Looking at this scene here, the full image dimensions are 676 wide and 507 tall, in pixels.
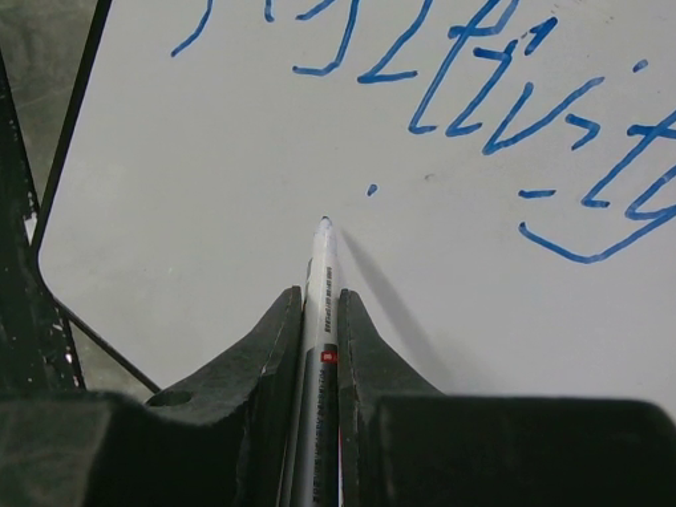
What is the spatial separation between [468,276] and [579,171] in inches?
2.05

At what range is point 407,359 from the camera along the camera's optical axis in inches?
8.37

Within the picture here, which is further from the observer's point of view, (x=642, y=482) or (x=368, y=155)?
(x=368, y=155)

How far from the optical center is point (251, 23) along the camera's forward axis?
0.616ft

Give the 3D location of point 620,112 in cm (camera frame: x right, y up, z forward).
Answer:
(8.4, 4.2, 15.4)

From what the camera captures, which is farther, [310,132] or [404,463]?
[310,132]

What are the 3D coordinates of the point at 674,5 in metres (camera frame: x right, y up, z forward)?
(0.092, 0.068, 0.140)

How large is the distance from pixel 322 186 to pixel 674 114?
0.381ft

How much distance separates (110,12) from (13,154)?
23.1 centimetres

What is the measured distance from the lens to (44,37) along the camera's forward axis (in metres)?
0.41

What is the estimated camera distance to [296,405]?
0.11 metres

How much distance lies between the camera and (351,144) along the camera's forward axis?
0.623 ft

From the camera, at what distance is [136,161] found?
0.23 meters

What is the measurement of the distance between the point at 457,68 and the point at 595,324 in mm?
98

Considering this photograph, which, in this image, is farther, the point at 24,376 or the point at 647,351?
the point at 24,376

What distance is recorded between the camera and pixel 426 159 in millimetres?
181

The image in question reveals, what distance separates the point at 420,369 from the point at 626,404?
180 mm

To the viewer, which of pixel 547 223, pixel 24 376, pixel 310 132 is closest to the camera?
pixel 547 223

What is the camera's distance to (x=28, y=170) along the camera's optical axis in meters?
0.38

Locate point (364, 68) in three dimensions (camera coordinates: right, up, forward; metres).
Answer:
(0.009, 0.064, 0.178)

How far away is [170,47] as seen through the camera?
0.670 ft

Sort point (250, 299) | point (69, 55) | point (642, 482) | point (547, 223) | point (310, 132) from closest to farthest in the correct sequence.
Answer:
point (642, 482)
point (547, 223)
point (310, 132)
point (250, 299)
point (69, 55)

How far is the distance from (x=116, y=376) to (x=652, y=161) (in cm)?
31.7
